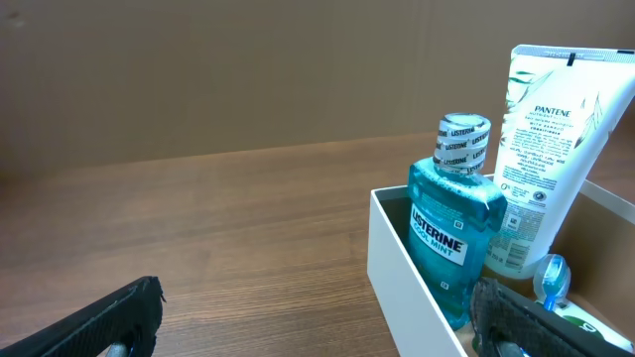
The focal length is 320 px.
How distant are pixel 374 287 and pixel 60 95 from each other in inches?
22.88

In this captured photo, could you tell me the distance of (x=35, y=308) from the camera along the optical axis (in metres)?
0.314

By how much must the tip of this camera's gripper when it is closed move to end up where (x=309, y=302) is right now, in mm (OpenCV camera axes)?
(-8, 83, 208)

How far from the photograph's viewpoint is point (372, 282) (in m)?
0.312

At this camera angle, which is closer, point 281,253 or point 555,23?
point 281,253

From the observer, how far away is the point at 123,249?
384mm

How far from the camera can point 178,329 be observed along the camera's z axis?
285 mm

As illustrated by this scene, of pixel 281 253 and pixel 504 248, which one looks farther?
pixel 281 253

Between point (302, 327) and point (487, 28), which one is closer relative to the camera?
point (302, 327)

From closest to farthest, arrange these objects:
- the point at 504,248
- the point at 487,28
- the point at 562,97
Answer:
the point at 562,97
the point at 504,248
the point at 487,28

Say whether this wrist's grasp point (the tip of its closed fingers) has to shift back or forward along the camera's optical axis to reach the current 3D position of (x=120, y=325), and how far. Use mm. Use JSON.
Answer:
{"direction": "back", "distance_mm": 19}

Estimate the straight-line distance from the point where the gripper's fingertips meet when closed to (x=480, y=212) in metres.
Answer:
0.156

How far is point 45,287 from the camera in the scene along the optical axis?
1.110 feet

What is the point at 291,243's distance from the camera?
0.378m

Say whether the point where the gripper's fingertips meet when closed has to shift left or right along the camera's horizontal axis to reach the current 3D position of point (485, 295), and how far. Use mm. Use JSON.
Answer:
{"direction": "right", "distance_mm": 47}

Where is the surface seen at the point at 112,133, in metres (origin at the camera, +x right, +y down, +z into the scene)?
(-0.366, -0.082, 0.569)

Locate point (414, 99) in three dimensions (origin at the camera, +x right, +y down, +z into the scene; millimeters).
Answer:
(184, -153, 615)

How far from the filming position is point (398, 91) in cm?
60.3

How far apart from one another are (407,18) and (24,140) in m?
0.692

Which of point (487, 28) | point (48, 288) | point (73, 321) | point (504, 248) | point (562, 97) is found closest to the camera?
point (73, 321)

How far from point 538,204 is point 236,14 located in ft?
1.584

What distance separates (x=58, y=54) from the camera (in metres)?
0.496

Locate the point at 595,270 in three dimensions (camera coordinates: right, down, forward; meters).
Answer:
(0.236, 0.077, 0.271)

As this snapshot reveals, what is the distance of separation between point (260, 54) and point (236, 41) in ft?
0.138

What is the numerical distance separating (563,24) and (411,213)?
1.883 ft

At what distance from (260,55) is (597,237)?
1.638 ft

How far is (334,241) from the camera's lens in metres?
0.377
